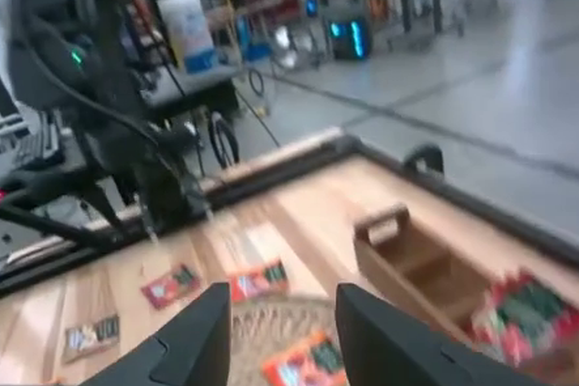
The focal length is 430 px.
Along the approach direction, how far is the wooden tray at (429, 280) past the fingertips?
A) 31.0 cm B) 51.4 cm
A
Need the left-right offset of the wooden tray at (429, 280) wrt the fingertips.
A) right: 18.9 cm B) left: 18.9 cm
A
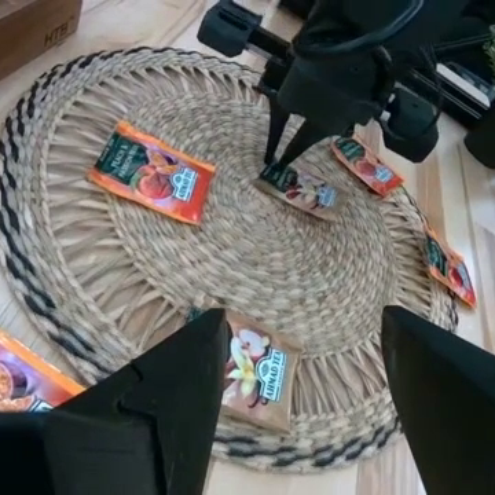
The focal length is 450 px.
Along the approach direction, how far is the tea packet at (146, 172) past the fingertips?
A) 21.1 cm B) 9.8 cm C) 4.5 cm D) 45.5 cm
A
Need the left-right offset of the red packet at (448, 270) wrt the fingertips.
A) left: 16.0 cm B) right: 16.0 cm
B
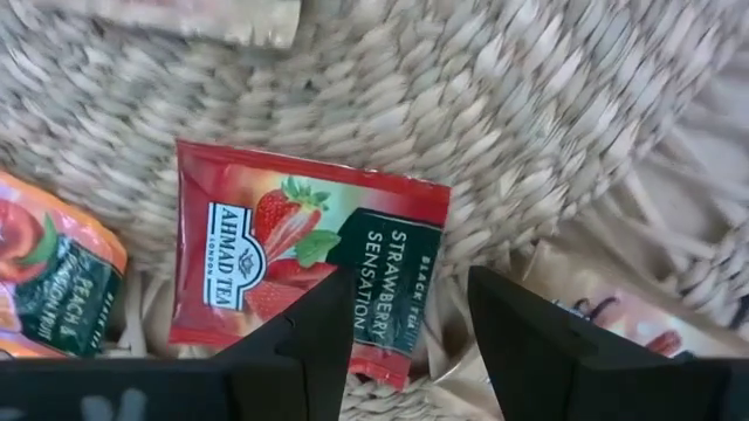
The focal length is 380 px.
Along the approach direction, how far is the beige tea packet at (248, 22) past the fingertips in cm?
0.8 cm.
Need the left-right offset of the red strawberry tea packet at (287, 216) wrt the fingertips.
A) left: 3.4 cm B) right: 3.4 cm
A
